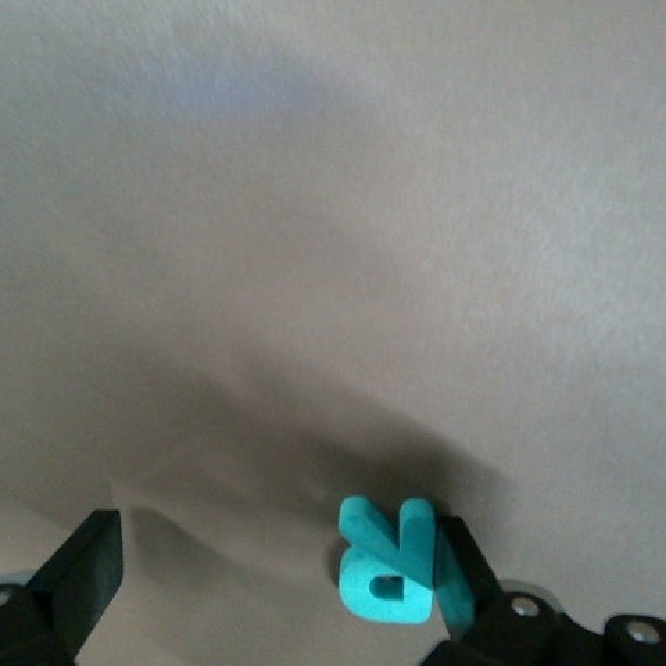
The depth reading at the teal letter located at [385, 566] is one hundred thirty-nine millimetres.
